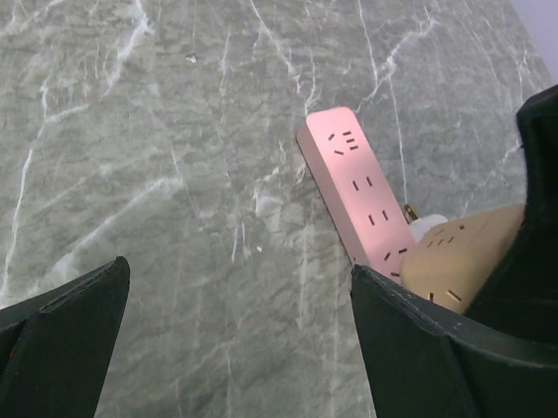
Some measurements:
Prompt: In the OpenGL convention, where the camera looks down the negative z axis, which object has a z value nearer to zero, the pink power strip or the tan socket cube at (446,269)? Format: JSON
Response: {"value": "the tan socket cube"}

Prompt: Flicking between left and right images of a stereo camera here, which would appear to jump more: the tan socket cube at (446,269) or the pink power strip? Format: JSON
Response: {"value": "the tan socket cube"}

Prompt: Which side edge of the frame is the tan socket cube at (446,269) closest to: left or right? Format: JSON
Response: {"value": "right"}

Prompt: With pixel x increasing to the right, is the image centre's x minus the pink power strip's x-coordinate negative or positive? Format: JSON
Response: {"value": "negative"}

